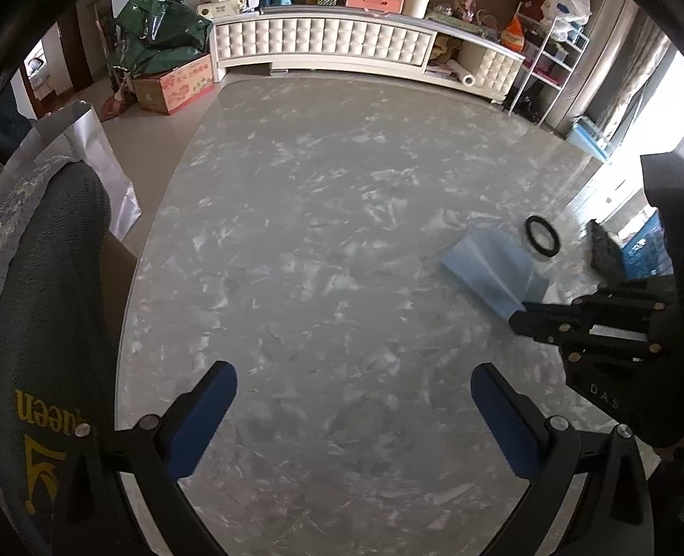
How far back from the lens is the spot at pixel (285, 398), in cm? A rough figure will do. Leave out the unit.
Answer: 13
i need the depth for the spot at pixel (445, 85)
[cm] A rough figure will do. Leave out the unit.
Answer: 120
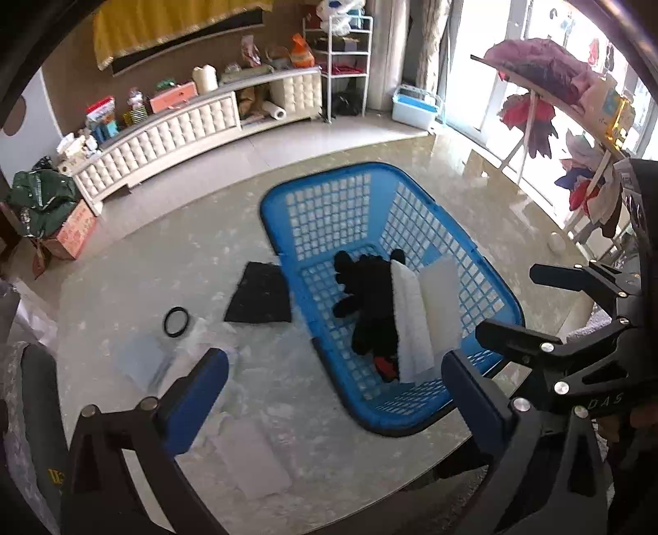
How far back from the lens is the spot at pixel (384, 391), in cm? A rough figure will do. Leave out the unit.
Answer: 26
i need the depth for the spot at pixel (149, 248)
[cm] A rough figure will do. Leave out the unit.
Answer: 37
